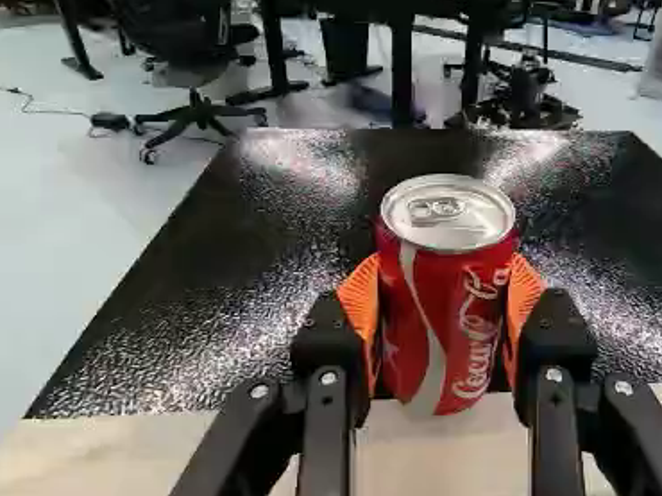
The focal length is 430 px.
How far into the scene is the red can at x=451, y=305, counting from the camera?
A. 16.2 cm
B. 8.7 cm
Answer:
A.
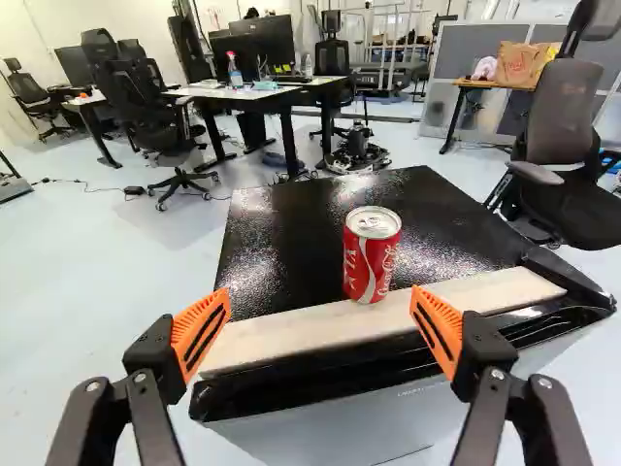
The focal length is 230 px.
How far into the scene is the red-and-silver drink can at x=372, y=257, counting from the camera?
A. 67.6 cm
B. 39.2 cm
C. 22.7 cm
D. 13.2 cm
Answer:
C.
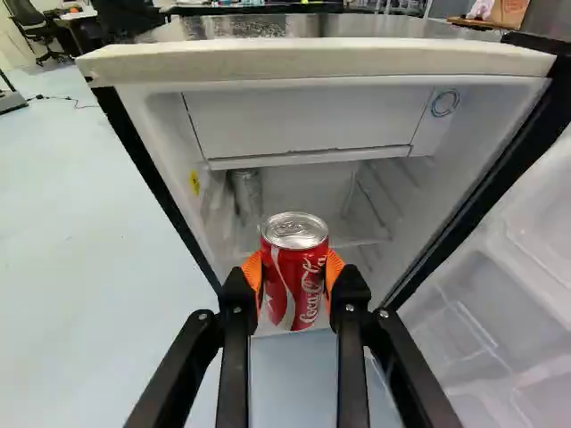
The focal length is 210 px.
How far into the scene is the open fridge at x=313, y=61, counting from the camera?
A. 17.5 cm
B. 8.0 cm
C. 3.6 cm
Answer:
A.
